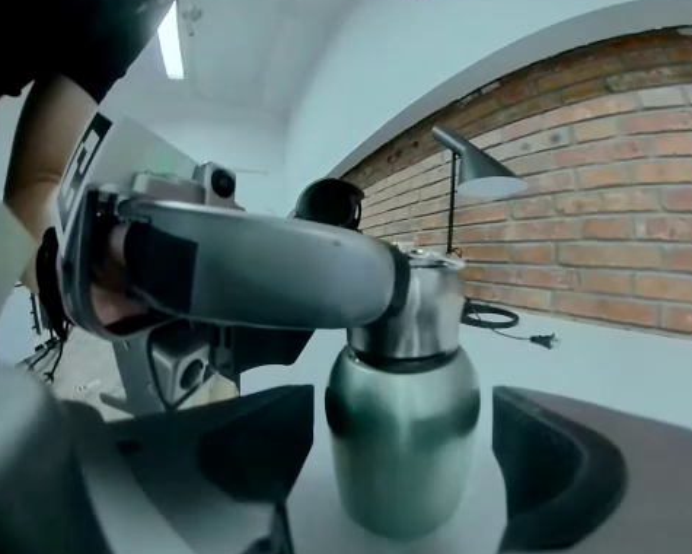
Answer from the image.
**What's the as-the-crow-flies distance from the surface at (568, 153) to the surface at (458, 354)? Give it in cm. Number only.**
63.3

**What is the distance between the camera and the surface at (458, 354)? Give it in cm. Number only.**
6.6

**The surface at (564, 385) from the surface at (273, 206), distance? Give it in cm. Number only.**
347.6

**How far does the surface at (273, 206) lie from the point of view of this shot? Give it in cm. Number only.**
316.6

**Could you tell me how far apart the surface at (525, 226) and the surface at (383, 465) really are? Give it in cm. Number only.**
62.7

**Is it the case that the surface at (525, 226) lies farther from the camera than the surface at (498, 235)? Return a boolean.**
false

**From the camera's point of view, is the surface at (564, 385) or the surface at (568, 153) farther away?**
surface at (568, 153)

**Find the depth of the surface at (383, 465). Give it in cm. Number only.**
6.0

